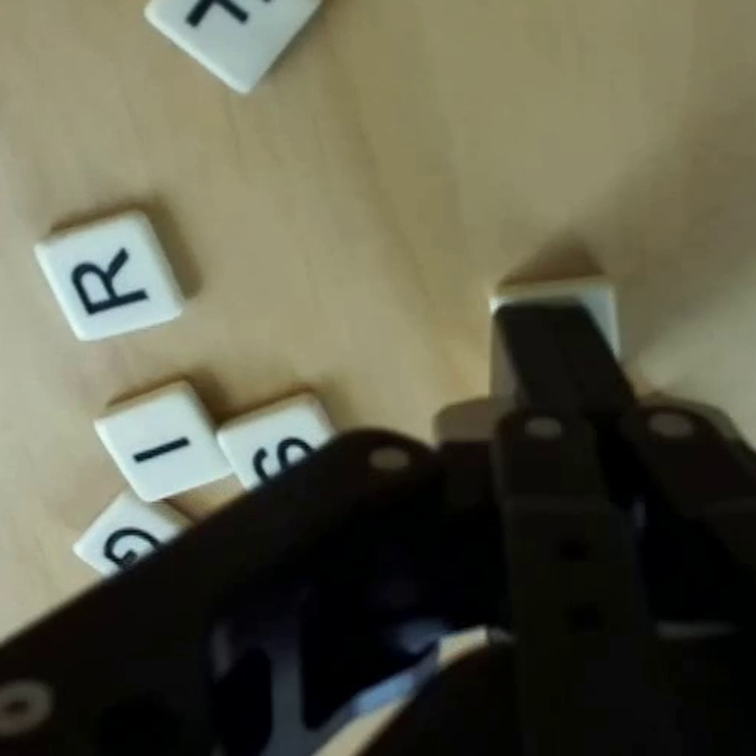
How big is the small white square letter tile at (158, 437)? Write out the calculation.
Physical size ≈ 1.9 cm
Edge pixels: (140, 396), (181, 491)
Size in the image = √((181 − 140)² + (491 − 396)²) = 103 px
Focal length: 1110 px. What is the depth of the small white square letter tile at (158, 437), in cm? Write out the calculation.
Depth = focal length × physical size / size in the image = 1110 × 1.9 / 103 = 20.5 cm
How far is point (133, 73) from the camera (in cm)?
16.6
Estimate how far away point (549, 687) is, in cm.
7.9
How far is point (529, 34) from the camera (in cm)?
15.7
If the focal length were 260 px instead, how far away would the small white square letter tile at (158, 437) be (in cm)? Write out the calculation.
Depth = focal length × physical size / size in the image = 260 × 1.9 / 103 = 4.8 cm
